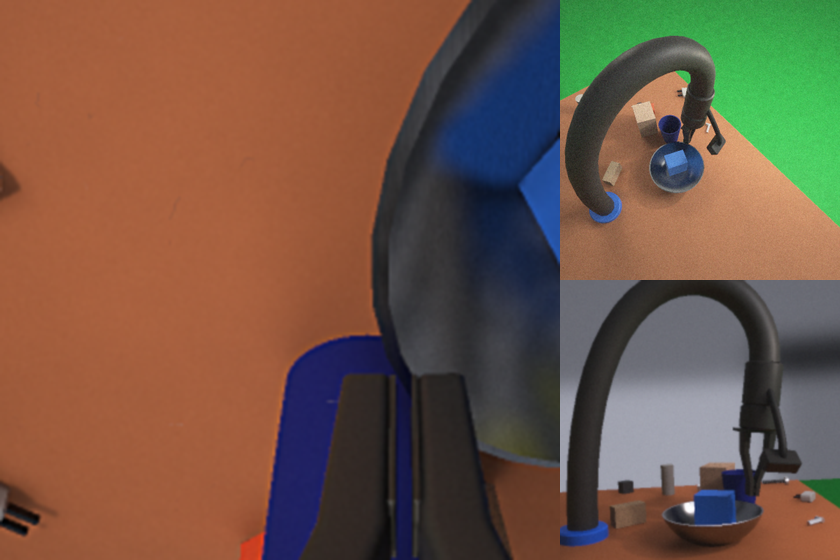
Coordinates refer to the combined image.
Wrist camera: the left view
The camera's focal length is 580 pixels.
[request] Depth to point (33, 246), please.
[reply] 16.0 cm
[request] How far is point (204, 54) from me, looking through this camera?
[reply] 12.3 cm
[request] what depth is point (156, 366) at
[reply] 19.2 cm
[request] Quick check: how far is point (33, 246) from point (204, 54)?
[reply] 7.8 cm
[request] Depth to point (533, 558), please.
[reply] 32.0 cm
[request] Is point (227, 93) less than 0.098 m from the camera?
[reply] nope
